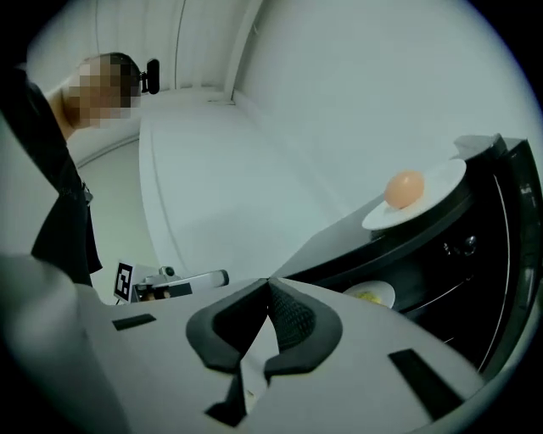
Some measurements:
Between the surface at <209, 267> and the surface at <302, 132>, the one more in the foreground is the surface at <209, 267>.
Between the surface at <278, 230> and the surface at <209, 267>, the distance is 423 millimeters.
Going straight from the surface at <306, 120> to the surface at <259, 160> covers 446 millimeters.
